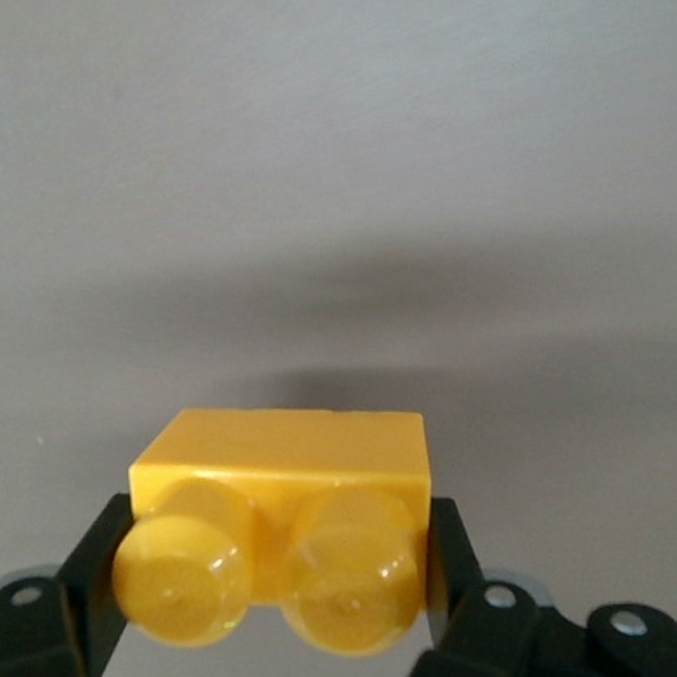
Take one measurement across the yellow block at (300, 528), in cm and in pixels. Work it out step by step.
Actual size ≈ 5.4 cm
Edge pixels: (137, 520), (424, 535)
Size in the image = √((424 - 137)² + (535 - 520)²) = 287 px
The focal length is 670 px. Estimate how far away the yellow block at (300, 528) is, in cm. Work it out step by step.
Distance = focal length · actual size / size in the image = 670 · 5.4 / 287 = 12.6 cm
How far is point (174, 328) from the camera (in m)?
0.259
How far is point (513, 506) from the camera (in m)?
0.259
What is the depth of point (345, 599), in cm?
11.5
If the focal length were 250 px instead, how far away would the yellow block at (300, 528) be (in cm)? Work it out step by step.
Distance = focal length · actual size / size in the image = 250 · 5.4 / 287 = 4.7 cm
